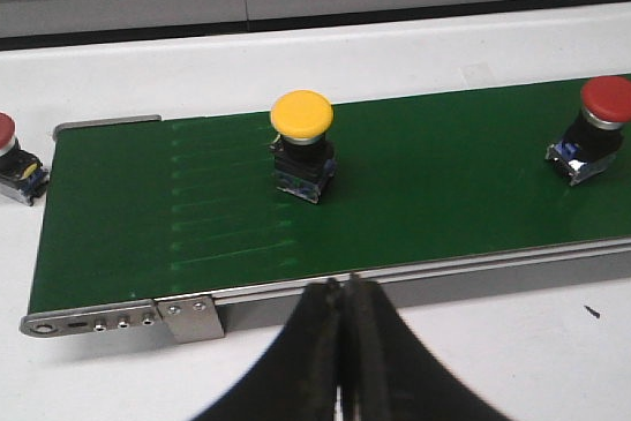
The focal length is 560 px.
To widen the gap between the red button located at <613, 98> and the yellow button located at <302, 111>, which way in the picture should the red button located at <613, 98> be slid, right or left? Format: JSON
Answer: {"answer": "right"}
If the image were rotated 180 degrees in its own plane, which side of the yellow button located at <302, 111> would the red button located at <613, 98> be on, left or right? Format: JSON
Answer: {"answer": "left"}
